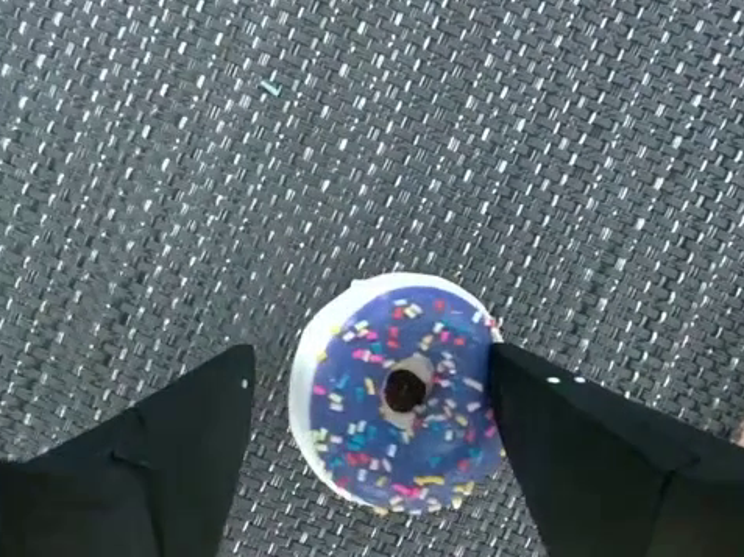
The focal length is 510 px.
How far do I need to slide sideways to line up with the blue-frosted donut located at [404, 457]? Report lengths in centimeters. Answer in JSON. Use signs: + is right. -> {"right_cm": 0.5}
To center the gripper's aim on the blue-frosted donut, which vertical direction in the camera picture? Answer in JSON. -> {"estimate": "down"}
How far off is the blue-frosted donut from whoever took this picture? Report lengths in centimeters. Answer in JSON. -> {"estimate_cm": 9.9}
